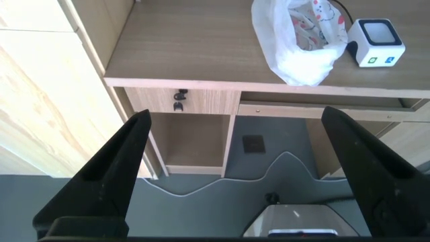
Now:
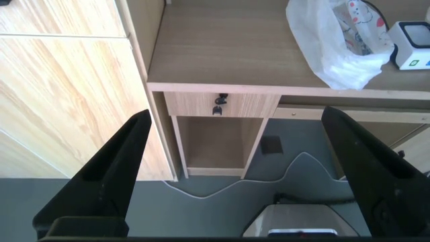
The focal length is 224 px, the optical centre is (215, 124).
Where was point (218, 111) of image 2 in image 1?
[179, 107]
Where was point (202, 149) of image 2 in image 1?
[181, 147]
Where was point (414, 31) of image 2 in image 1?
[373, 29]
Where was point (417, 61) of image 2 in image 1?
[375, 58]
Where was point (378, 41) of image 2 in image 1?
[336, 38]
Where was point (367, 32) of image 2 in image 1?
[329, 29]
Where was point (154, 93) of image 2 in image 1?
[115, 88]
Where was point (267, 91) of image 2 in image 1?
[225, 87]
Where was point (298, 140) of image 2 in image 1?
[281, 139]
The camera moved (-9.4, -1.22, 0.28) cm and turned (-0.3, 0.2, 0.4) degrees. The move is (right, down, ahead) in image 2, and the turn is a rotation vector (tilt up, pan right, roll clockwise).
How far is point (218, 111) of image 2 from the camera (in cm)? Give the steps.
Match in image 1: (179, 107)
Lens distortion: small
Corrected for the turn = (179, 107) rotated by (0.3, -0.2, -0.4) degrees = (178, 106)
Parallax in x = 178 − 218 = -40 px
Pixels from centre = 178 − 215 = -37 px
Depth = (focal length × move right − pixels from centre × move ahead) ÷ parallax = (224 × (-9.4) − (-37) × 0.28) ÷ (-40) = (-2105.6 − (-10.36)) ÷ (-40) = -2095.24 ÷ (-40) = 52.4 cm
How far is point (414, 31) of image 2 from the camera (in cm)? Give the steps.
Match in image 1: (373, 29)
Lens distortion: small
Corrected for the turn = (373, 29) rotated by (0.3, -0.2, -0.4) degrees = (372, 27)
Parallax in x = 372 − 414 = -42 px
Pixels from centre = 372 − 215 = 157 px
Depth = (focal length × move right − pixels from centre × move ahead) ÷ parallax = (224 × (-9.4) − 157 × 0.28) ÷ (-42) = (-2105.6 − 43.96) ÷ (-42) = -2149.56 ÷ (-42) = 51.2 cm
